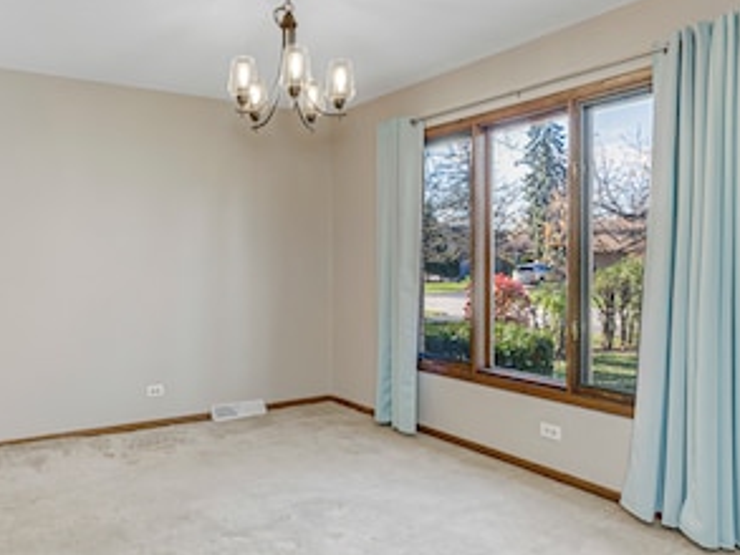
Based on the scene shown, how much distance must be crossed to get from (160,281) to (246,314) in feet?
2.68

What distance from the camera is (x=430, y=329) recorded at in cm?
483

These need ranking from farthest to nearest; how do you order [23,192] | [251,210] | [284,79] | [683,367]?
[251,210], [23,192], [683,367], [284,79]

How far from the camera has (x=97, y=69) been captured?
387 cm

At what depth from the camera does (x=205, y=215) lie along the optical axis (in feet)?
15.5

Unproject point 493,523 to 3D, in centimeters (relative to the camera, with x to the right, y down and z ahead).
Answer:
(56, 123, 320)

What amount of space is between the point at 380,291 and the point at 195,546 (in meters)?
2.62

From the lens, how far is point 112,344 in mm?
4249

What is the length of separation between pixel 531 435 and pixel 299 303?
2207mm

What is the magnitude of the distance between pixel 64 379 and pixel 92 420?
0.38 meters

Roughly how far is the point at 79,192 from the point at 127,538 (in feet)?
8.22

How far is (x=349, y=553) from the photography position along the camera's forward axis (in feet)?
9.04

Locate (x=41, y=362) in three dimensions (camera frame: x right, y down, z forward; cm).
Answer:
(-235, 61, 392)

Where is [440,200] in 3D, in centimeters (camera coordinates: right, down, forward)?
(47, -59, 479)

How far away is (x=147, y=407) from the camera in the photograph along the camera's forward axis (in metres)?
4.44

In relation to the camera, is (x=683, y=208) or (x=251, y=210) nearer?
(x=683, y=208)

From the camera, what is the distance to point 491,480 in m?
3.82

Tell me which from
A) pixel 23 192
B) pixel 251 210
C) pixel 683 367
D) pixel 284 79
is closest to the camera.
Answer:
pixel 284 79

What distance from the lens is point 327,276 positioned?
18.1 ft

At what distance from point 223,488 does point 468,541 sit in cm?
135

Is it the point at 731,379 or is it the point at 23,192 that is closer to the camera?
the point at 731,379

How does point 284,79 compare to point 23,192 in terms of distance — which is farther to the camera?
point 23,192

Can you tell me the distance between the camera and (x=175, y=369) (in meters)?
4.59
